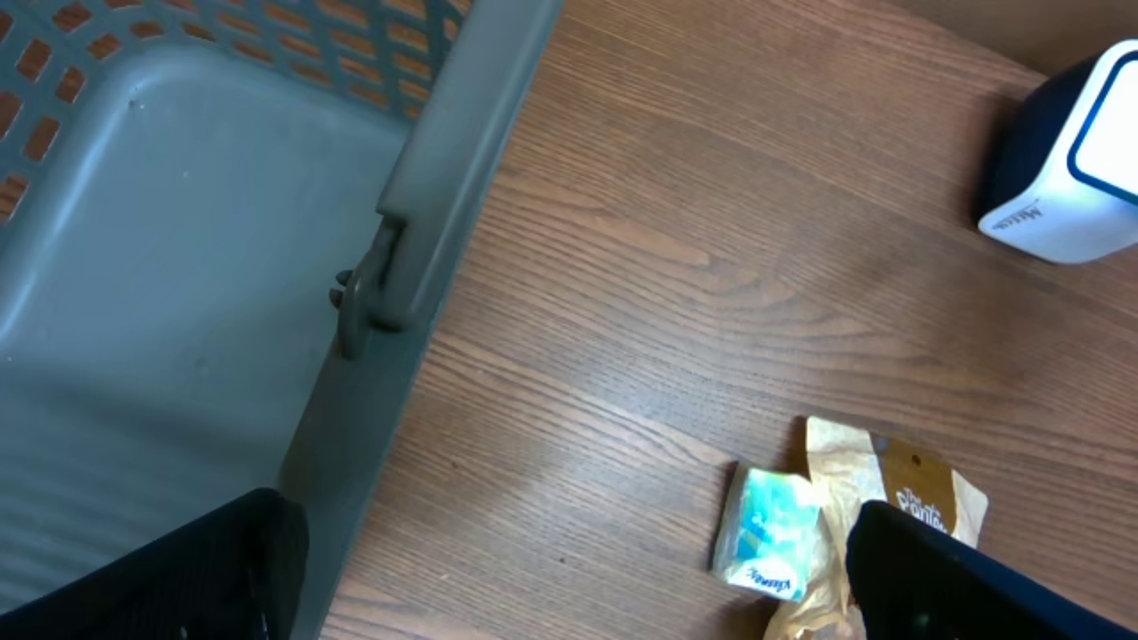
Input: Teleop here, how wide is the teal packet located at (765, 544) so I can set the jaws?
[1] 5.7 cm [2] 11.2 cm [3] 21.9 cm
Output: [1]
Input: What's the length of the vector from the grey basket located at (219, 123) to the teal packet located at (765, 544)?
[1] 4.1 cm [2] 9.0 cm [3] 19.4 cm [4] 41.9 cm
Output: [4]
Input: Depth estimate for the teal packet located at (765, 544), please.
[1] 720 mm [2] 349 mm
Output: [2]
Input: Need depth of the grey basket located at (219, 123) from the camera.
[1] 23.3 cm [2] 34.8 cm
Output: [2]
